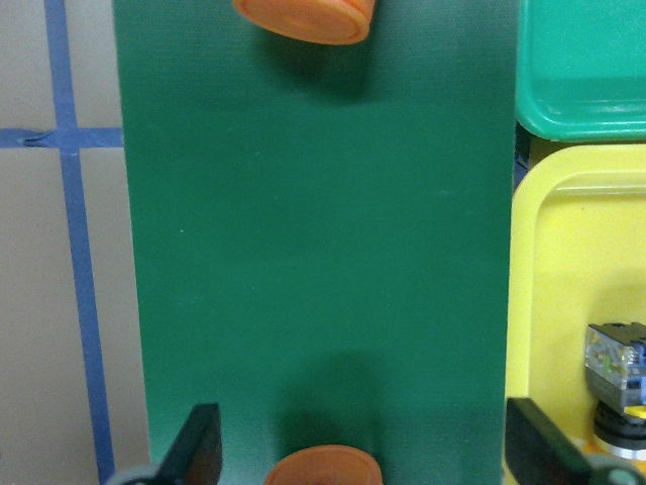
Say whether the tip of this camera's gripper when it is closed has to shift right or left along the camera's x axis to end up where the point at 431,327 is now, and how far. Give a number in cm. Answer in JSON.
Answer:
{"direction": "right", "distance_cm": 3.1}

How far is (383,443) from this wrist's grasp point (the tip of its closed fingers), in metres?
0.05

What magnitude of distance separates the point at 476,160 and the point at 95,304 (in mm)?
209

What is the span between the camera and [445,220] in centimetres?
18.3

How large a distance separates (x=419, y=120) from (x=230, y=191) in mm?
76

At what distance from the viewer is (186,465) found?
112 millimetres

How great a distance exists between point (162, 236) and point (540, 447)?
14.2 cm

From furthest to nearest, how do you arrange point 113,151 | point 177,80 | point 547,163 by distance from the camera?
point 113,151 > point 547,163 > point 177,80

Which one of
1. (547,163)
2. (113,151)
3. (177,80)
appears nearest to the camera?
(177,80)

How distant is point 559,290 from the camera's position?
262 millimetres

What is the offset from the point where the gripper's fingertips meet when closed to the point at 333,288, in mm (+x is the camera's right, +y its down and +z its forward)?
(-8, -40, 26)

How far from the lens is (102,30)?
235 millimetres

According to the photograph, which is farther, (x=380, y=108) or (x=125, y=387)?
(x=125, y=387)

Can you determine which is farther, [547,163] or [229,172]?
[547,163]

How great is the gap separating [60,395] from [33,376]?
0.058ft

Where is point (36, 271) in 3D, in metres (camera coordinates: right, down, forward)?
(-0.155, 0.015, 0.252)

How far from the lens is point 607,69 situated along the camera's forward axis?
24.4 cm

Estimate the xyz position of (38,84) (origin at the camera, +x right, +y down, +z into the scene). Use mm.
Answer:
(-146, -81, 238)

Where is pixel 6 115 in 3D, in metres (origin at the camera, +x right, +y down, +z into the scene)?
(-0.164, -0.065, 0.240)

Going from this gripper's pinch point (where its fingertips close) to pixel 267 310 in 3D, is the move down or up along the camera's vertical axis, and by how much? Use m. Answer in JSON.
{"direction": "up", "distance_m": 0.031}

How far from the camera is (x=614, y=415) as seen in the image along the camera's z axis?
0.822 feet

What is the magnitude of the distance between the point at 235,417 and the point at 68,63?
0.632 feet

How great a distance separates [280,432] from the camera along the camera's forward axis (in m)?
0.19

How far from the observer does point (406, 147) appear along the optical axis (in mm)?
178

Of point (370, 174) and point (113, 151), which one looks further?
point (113, 151)

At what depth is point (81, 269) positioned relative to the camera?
0.829ft

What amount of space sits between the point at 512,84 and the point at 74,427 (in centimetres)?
28.4
